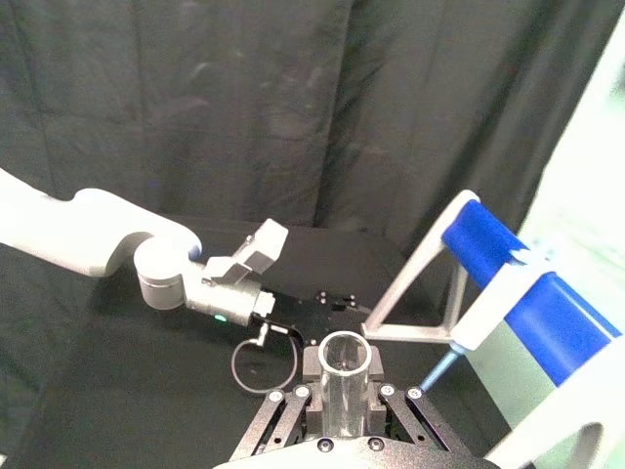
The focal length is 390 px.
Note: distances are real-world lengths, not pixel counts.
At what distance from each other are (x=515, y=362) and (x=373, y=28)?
0.817 meters

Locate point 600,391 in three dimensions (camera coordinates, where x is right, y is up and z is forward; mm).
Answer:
(226, -122, 298)

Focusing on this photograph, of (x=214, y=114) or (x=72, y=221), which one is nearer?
(x=72, y=221)

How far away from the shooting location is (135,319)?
56.7 centimetres

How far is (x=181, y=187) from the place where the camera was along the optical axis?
33.15 inches

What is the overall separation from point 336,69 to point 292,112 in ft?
0.387

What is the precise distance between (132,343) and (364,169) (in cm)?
59.1

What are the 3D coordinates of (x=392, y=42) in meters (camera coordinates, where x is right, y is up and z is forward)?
(0.157, 0.376, 0.746)

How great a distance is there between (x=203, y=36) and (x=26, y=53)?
0.328m

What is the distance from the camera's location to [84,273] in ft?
1.499

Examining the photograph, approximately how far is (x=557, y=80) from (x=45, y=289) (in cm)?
125.6

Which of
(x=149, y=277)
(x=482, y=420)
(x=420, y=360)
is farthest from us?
(x=420, y=360)

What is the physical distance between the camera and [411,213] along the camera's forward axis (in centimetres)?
93.1

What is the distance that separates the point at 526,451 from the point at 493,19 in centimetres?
74.0

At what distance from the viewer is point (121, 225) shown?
0.465 m

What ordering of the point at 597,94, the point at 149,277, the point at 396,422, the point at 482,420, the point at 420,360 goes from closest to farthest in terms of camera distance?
the point at 396,422, the point at 149,277, the point at 482,420, the point at 420,360, the point at 597,94

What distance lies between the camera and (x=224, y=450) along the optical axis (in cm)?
43.3

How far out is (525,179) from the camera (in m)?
0.853

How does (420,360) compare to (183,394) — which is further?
(420,360)

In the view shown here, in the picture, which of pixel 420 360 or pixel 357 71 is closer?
pixel 420 360

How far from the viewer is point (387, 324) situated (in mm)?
655

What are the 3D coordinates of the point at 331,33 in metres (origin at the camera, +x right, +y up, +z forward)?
(0.037, 0.375, 0.711)

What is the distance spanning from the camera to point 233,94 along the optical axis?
746mm
